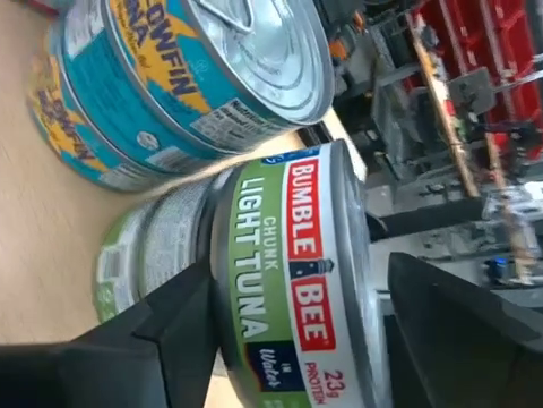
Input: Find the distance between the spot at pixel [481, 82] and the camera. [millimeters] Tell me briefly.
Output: Depth: 3036 millimetres.
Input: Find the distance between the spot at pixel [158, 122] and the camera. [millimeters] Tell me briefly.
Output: Depth: 122 millimetres.
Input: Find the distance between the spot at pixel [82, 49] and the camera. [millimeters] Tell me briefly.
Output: Depth: 120 millimetres.
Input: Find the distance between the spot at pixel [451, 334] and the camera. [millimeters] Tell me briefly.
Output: Depth: 72 millimetres.
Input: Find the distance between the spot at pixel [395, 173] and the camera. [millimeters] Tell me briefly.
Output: Depth: 2189 millimetres.
